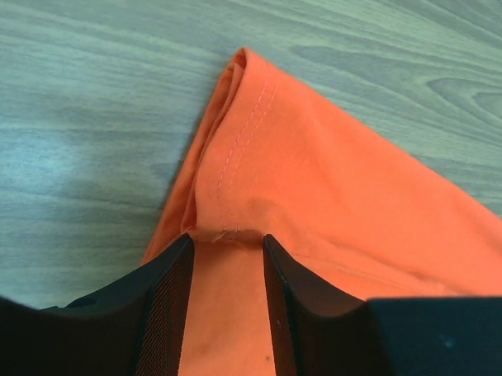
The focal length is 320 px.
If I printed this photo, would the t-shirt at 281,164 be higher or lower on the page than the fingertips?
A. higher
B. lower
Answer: A.
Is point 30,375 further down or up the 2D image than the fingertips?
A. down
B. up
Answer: A.
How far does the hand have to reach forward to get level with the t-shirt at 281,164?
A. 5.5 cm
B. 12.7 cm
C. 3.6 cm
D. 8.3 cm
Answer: C.
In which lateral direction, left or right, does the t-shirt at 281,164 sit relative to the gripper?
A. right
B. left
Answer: A.
